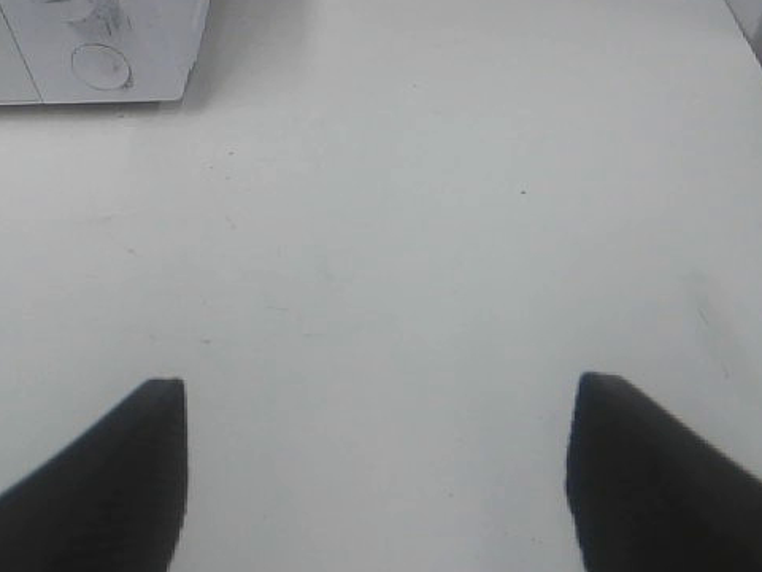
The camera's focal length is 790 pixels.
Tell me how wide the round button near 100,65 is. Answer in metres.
0.035 m.
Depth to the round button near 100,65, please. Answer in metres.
0.501 m.
